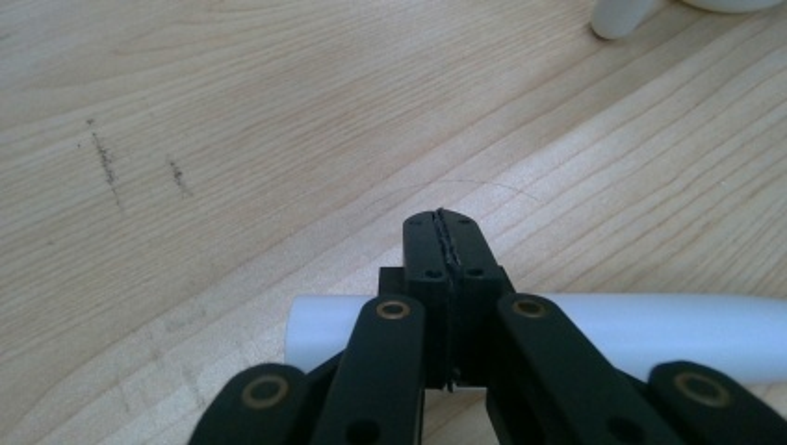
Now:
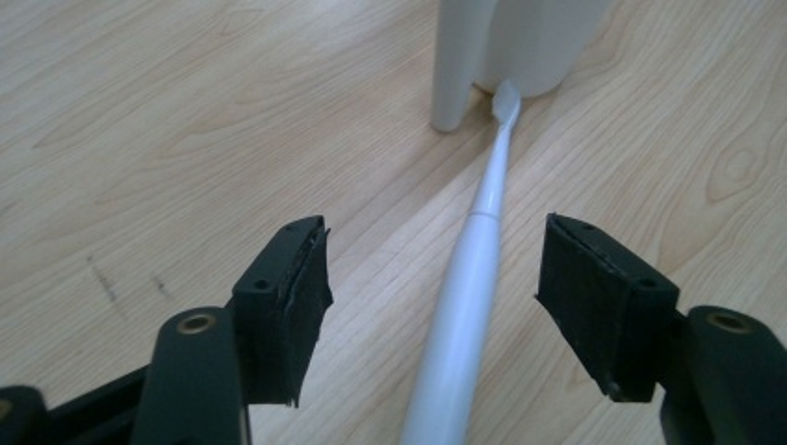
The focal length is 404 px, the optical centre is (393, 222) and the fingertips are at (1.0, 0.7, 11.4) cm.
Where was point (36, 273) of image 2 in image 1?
[17, 127]
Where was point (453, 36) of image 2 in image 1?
out of view
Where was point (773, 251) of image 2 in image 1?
out of view
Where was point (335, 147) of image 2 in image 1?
[447, 35]
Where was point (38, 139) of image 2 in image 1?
out of view
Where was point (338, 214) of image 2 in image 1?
[443, 122]
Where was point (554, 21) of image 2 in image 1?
out of view
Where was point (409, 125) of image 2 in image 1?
[555, 23]
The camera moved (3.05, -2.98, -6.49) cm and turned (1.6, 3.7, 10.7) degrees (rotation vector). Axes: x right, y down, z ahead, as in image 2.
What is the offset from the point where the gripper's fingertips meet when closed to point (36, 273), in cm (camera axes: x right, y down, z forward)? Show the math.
In image 1: (17, 127)
Lens distortion: small
With the camera's turn undone = (17, 127) rotated by (-1.6, -3.7, -10.7) degrees = (-44, 211)
Disparity in x = -44 - 36 = -80 px
Pixels from centre = -44 - 393 = -437 px
Depth = (focal length * move right - pixels from centre * move ahead) / disparity = (404 * 3.05 - (-437) * (-6.49)) / (-80) = (1232.2 - 2836.13) / (-80) = -1603.93 / (-80) = 20.0 cm
Right of the camera: about -17.9 cm
Down from the camera: about 2.6 cm
Offset = (right, down, depth) - fingertips = (-17.9, 2.6, 20.0) - (1.0, 0.7, 11.4) = (-18.9, 1.9, 8.6) cm
Would closing now pinch that exact spot? no
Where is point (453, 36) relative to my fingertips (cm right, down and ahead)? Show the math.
In image 1: out of view, so can't triangulate
Estimated depth: about 16.4 cm
Right of the camera = (x - centre x) * depth / focal length = (453 - 393) * 16.4 / 404 = 2.4 cm
Down from the camera = (y - centre y) * depth / focal length = (36 - 222) * 16.4 / 404 = -7.6 cm
Offset = (right, down, depth) - fingertips = (2.4, -7.6, 16.4) - (1.0, 0.7, 11.4) = (1.4, -8.3, 5.0) cm
Would closing now pinch that exact spot? no
